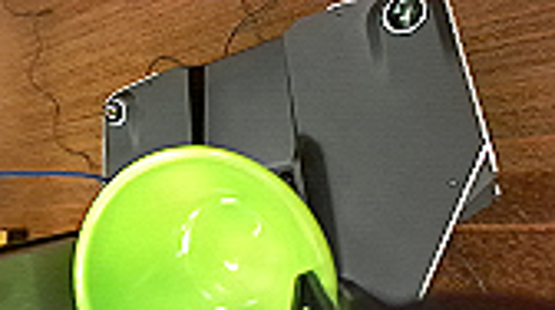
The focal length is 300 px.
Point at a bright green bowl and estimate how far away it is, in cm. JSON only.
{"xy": [199, 239], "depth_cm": 15.7}
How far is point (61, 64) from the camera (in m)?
0.99
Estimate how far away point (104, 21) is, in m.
0.94
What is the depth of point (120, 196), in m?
0.14
